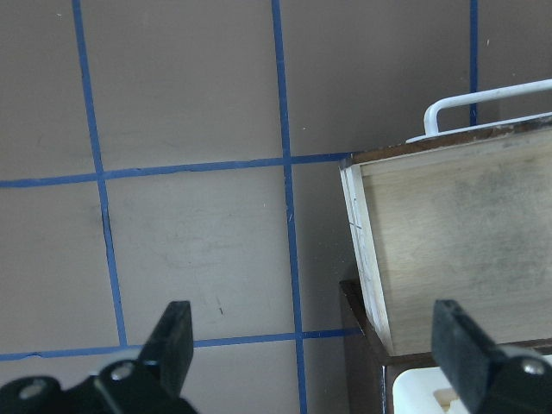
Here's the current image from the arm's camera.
Sideways move to line up with the white bar handle, please. In centimeters, please. right by 12.1
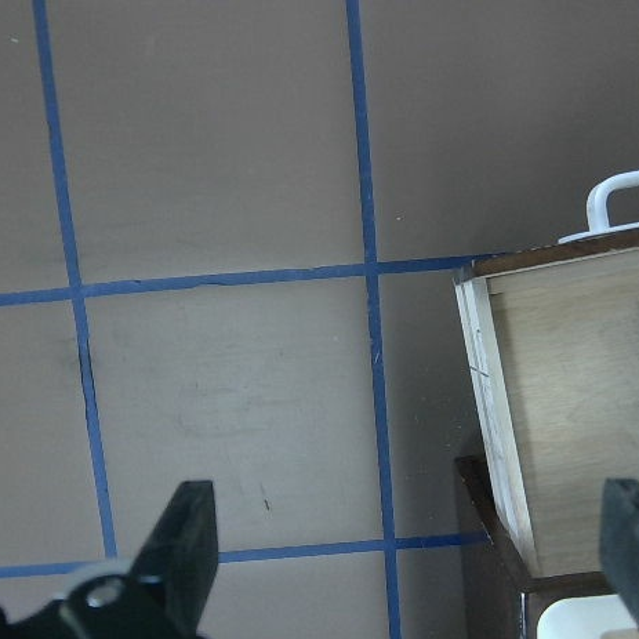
Sideways move to line up with the white bar handle, please. In centimeters, please. right by 12.2
